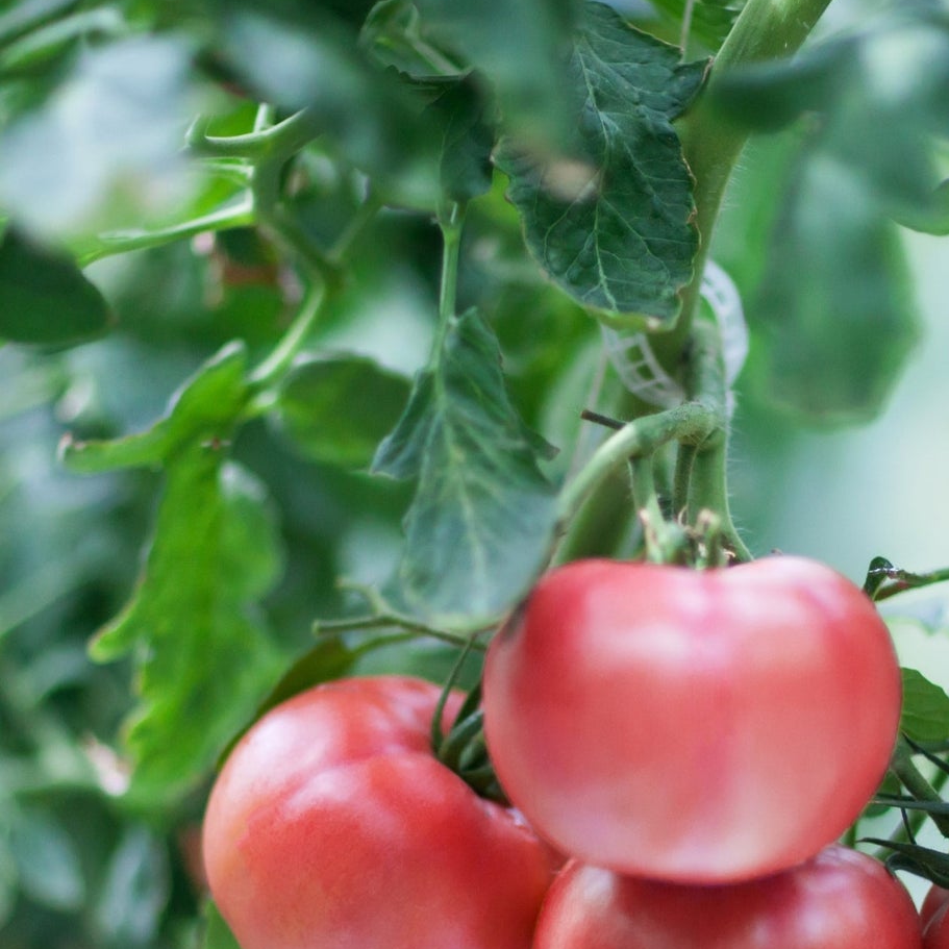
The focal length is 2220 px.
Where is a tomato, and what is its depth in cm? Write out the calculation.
Location: (693, 715)
Endpoints: (485, 718), (897, 708)
Span in the image = sqrt((897 - 485)**2 + (718 - 708)**2) = 412 px
Actual span ~ 7.2 cm
Depth = focal length * actual span / span in the image = 2220 * 7.2 / 412 = 38.8 cm
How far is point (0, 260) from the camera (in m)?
0.43
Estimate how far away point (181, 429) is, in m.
0.57
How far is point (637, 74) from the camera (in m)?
0.45
